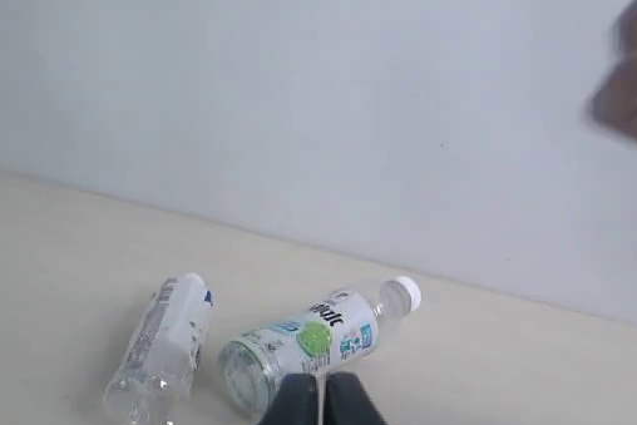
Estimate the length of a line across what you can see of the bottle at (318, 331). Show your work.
Physical size ~ 5.8 cm
Edge pixels: (307, 311), (338, 366)
Size in the image = sqrt((338 - 307)**2 + (366 - 311)**2) = 63 px
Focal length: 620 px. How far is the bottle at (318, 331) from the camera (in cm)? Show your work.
Distance from the camera = focal length * physical size / size in the image = 620 * 5.8 / 63 = 57.1 cm
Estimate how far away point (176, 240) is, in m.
0.850
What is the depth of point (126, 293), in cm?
71.9
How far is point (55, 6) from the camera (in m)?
0.849
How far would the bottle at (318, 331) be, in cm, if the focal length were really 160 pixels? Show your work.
Distance from the camera = focal length * physical size / size in the image = 160 * 5.8 / 63 = 14.7 cm
